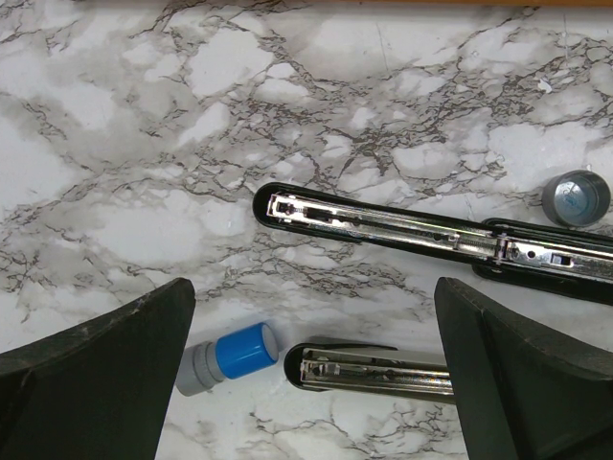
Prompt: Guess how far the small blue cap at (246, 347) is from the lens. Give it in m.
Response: It's 0.247 meters away.

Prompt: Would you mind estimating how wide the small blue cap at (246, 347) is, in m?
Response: Around 0.026 meters, I'd say.

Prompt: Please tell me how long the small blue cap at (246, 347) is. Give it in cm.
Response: Roughly 3.7 centimeters.

